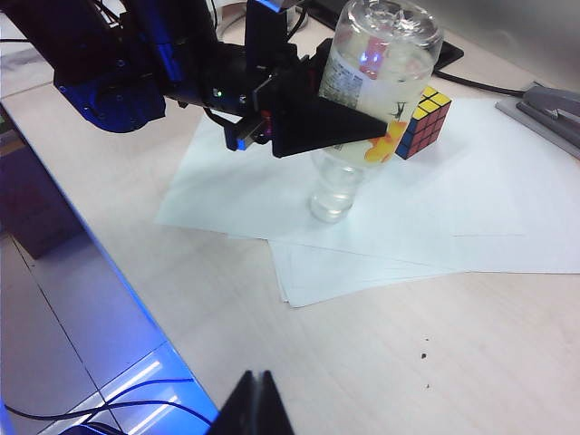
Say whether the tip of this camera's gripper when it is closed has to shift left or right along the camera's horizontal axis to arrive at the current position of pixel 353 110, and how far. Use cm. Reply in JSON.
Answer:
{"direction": "right", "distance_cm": 4.9}

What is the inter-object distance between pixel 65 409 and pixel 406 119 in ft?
3.60

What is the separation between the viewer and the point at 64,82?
32.7 centimetres

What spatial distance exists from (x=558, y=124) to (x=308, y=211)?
0.33m

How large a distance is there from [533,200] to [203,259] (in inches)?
13.80

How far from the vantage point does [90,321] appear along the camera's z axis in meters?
1.14

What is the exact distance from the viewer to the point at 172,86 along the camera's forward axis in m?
0.35

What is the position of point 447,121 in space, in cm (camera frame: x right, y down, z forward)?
(19.1, -11.8, 51.9)

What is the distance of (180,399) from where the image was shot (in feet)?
3.37

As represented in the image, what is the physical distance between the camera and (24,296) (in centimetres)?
117.4

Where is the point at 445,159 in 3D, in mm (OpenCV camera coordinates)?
(174, -66, 479)

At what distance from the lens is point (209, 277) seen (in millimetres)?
377

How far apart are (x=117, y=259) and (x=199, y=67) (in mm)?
191

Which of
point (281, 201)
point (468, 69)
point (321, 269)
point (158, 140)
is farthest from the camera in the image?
point (468, 69)

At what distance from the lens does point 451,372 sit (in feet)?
1.09

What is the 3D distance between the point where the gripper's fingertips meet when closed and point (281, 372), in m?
0.25

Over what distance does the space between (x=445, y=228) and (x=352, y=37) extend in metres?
0.23

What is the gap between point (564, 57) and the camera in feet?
1.81

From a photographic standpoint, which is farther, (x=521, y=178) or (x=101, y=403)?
(x=101, y=403)

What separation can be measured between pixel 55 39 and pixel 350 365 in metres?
0.33

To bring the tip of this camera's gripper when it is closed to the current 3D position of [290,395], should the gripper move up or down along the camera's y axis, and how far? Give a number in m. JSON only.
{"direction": "down", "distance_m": 0.101}

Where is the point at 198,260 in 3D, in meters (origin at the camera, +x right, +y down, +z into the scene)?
(-0.091, 0.042, 0.387)

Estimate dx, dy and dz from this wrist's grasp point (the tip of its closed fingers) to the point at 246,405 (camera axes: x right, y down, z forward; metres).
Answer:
(-0.001, 0.002, -0.011)

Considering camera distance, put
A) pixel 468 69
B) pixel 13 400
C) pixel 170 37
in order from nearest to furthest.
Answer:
1. pixel 170 37
2. pixel 468 69
3. pixel 13 400

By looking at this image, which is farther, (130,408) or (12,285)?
(12,285)

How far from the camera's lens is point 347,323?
354 mm

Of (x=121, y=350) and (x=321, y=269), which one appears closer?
(x=321, y=269)
